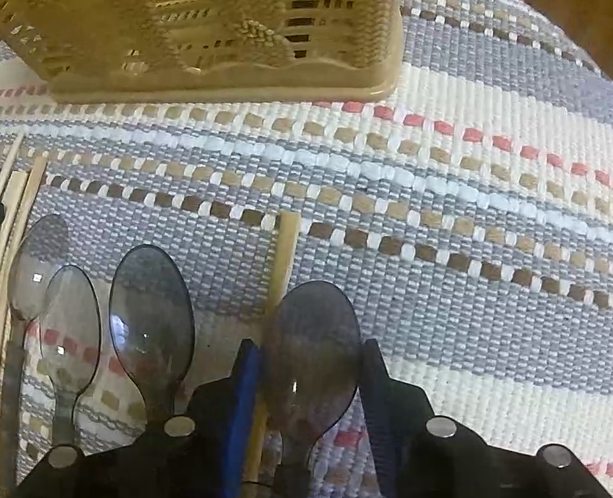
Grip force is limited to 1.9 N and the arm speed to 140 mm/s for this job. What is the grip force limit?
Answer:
The grip force limit is 1.9 N.
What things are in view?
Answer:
Translucent spoons, thin wooden sticks, a basket, a striped woven cloth and a dark gripper are in view.
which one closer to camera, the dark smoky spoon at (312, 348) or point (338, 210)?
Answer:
dark smoky spoon at (312, 348)
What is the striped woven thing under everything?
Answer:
It is a woven cloth, like a table mat or runner.
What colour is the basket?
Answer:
Yellowish tan
